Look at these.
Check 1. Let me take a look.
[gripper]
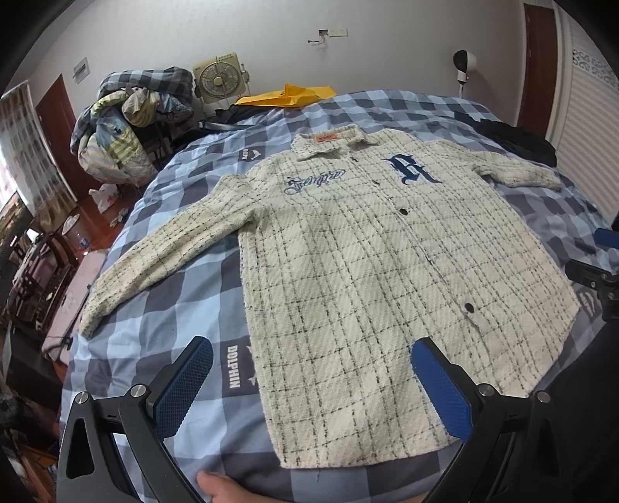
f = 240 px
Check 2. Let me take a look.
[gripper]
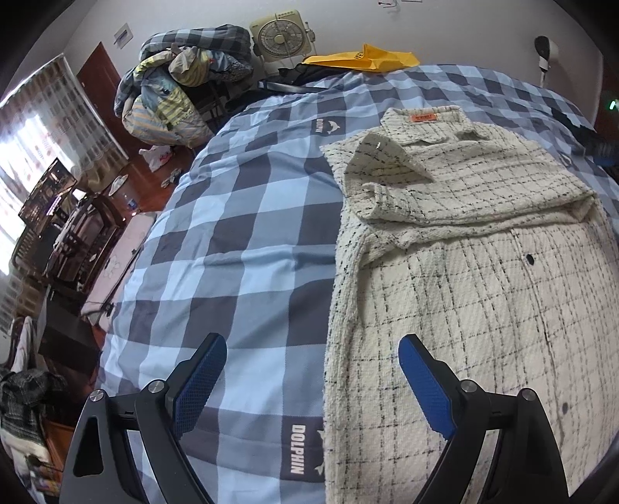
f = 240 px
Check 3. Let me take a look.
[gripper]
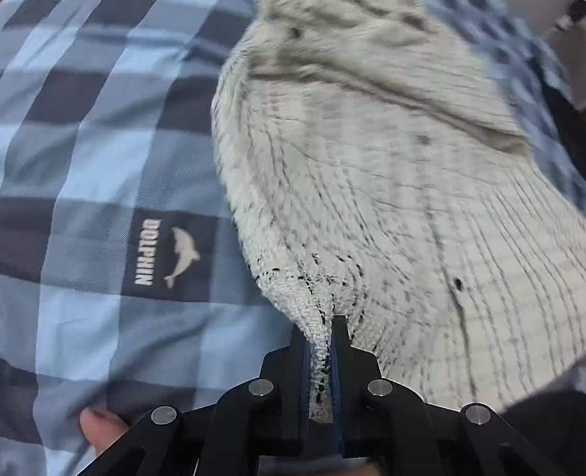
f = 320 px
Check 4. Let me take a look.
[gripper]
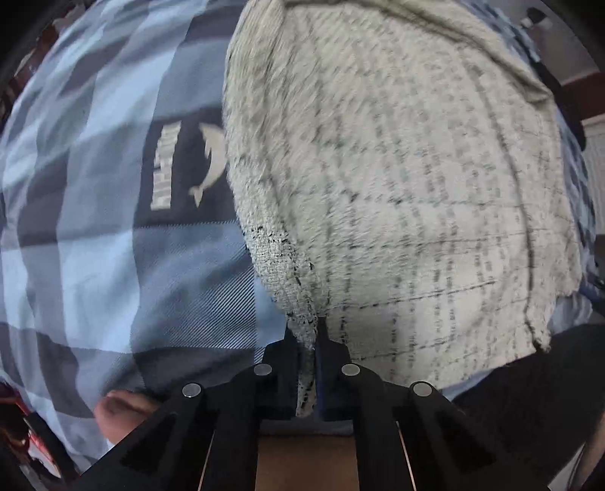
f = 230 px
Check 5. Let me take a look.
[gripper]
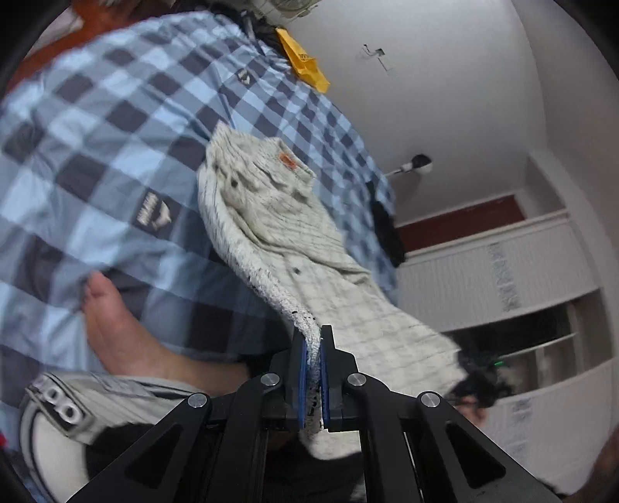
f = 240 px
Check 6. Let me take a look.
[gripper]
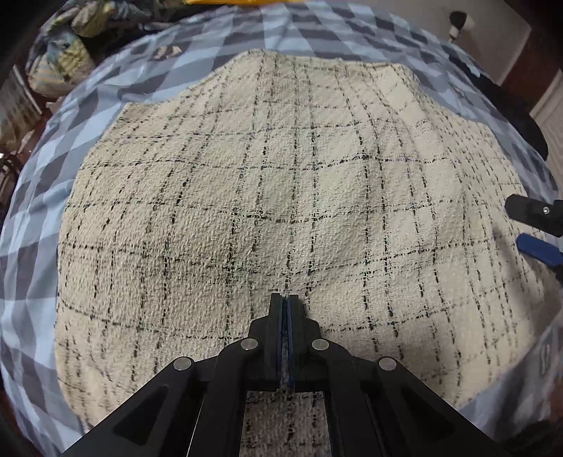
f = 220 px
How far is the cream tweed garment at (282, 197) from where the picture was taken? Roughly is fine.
Approximately 122mm.

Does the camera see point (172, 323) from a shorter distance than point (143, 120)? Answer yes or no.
yes

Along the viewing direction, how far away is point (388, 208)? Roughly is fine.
The camera is 118mm from point (388, 208).

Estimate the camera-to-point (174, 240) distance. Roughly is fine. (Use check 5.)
Its depth is about 352mm.

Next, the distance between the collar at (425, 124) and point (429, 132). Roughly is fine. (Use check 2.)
roughly 45mm

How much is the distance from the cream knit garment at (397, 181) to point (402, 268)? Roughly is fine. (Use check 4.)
Just about 53mm.

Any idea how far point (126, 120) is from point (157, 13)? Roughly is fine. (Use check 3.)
Roughly 169mm in a straight line.

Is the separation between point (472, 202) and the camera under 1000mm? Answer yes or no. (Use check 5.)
no

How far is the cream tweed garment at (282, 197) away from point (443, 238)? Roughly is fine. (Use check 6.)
~102mm

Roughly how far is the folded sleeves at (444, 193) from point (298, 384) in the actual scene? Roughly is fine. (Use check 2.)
Around 293mm, point to point.

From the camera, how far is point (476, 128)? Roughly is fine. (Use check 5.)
The camera is 1676mm from point (476, 128).

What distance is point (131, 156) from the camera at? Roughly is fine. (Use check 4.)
125mm, roughly.

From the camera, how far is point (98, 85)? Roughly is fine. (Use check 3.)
That's 264mm.

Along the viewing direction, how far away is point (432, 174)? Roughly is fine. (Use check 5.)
Somewhere near 2349mm.

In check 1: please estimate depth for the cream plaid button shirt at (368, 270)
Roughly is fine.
Estimated at 304mm.

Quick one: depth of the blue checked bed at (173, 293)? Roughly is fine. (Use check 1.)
I'd estimate 334mm.

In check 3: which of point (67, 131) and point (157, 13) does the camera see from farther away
Point (157, 13).

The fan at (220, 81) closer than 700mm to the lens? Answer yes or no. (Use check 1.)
no

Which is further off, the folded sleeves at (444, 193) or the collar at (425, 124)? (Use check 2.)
The collar sits farther back.

